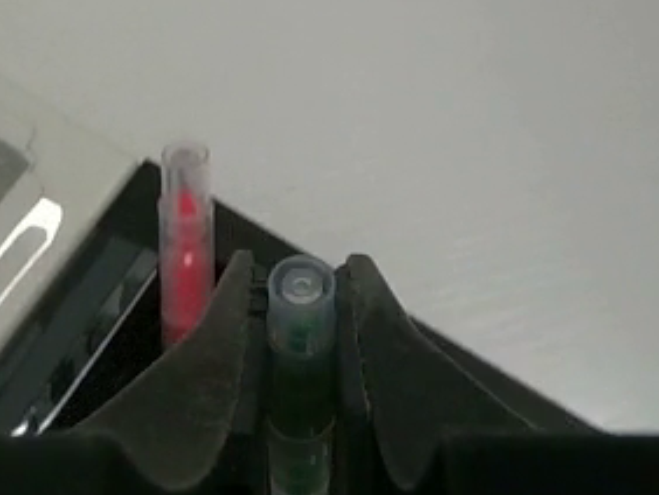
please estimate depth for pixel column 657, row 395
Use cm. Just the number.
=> 29.2
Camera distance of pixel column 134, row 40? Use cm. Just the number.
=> 32.1
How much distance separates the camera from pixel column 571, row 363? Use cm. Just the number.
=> 29.4
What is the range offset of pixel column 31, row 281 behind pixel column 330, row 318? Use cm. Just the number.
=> 4.7
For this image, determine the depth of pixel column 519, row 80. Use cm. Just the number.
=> 32.1
